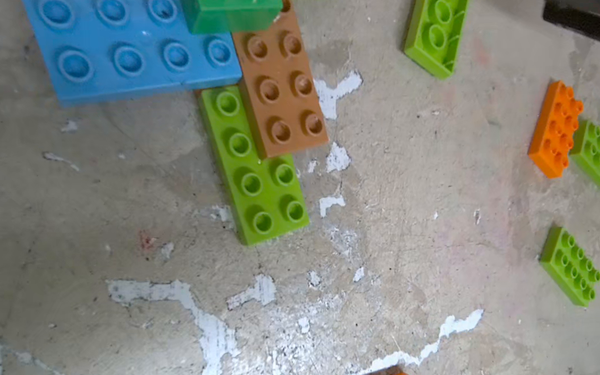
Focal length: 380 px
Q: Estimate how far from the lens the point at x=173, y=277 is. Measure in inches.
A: 6.4
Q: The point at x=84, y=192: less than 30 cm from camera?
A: Yes.
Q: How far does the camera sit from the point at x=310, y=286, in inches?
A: 7.4
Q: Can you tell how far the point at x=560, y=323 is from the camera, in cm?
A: 27.5
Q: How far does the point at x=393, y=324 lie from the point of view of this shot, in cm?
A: 20.7
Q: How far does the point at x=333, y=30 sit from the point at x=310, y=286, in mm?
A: 126
